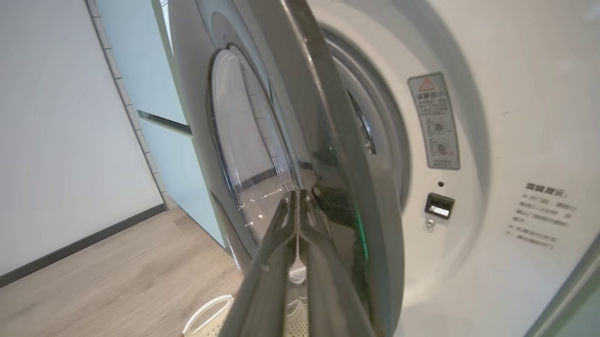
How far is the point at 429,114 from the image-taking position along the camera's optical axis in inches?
6.27

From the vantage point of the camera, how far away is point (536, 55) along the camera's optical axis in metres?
0.110

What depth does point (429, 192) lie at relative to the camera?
0.184 meters

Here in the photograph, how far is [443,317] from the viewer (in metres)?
0.216

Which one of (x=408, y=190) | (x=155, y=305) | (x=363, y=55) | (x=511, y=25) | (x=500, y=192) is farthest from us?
(x=155, y=305)

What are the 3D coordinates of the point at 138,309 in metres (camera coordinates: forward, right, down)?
(0.740, -0.525, 0.470)

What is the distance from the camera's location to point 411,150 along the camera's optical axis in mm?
181

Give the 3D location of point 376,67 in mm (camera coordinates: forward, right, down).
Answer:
(172, 60, -77)

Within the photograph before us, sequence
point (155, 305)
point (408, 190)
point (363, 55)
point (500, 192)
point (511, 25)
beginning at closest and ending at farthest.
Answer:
point (511, 25) < point (500, 192) < point (363, 55) < point (408, 190) < point (155, 305)

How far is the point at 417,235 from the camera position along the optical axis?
0.205 meters

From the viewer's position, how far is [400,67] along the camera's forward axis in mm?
160

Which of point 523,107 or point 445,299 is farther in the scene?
point 445,299

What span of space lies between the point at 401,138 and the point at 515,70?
8.0cm

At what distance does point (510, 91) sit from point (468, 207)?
82 millimetres

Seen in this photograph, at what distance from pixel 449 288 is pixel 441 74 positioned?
0.596ft

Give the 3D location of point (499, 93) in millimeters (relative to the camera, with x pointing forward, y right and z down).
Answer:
(126, 117, -43)

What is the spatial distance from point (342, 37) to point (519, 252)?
20.3cm

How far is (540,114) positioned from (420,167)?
78 millimetres

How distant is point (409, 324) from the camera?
24.9 cm

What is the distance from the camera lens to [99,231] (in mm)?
1101

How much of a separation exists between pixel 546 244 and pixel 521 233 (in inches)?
0.59

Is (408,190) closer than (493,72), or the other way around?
(493,72)

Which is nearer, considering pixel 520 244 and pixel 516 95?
pixel 516 95
